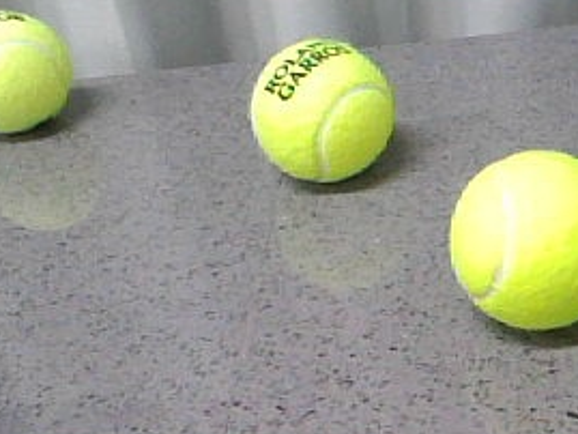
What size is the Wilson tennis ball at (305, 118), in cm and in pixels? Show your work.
Actual size ≈ 6.6 cm
Opposite edges: (258, 142), (385, 79)
Size in pixels = √((385 - 258)² + (142 - 79)²) = 142 px
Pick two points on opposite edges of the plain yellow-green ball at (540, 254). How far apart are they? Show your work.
Actual size ≈ 6.6 cm
Opposite edges: (540, 149), (540, 329)
Size in pixels = 329 - 149 = 180 px
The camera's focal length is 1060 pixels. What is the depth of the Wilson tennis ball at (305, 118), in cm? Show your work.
Distance from the camera = focal length · actual size / size in pixels = 1060 · 6.6 / 142 = 49.3 cm
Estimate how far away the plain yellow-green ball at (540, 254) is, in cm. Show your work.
Distance from the camera = focal length · actual size / size in pixels = 1060 · 6.6 / 180 = 38.9 cm
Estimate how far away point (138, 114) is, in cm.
60.7
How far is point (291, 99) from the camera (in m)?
0.48
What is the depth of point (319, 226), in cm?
48.4
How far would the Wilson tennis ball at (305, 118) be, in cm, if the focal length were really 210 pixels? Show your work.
Distance from the camera = focal length · actual size / size in pixels = 210 · 6.6 / 142 = 9.8 cm
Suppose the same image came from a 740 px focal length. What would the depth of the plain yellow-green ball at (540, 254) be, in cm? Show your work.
Distance from the camera = focal length · actual size / size in pixels = 740 · 6.6 / 180 = 27.1 cm
